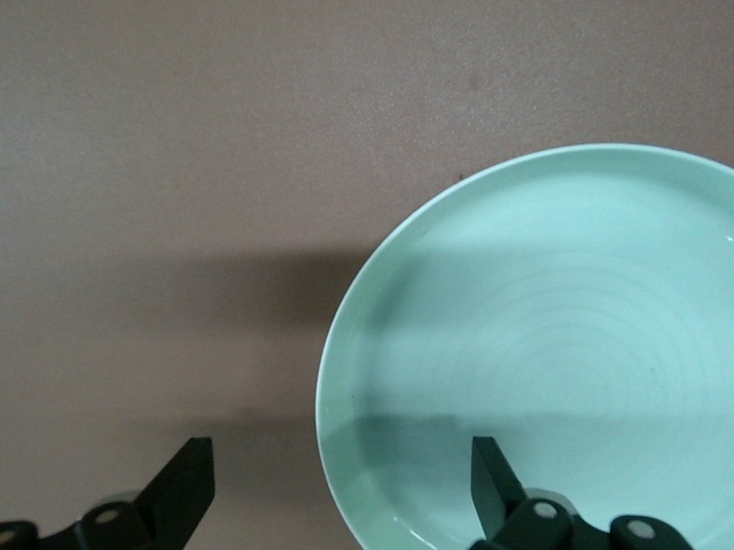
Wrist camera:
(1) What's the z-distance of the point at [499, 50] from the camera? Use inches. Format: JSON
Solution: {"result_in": 5.9}
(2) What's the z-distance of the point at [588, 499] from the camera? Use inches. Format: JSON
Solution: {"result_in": 6.8}
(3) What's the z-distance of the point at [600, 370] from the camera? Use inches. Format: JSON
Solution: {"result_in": 6.4}
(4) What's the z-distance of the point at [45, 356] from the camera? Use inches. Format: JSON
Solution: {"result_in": 7.1}
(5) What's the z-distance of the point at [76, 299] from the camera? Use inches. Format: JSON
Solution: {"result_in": 6.9}
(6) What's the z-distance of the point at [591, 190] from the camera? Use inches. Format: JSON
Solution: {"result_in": 6.0}
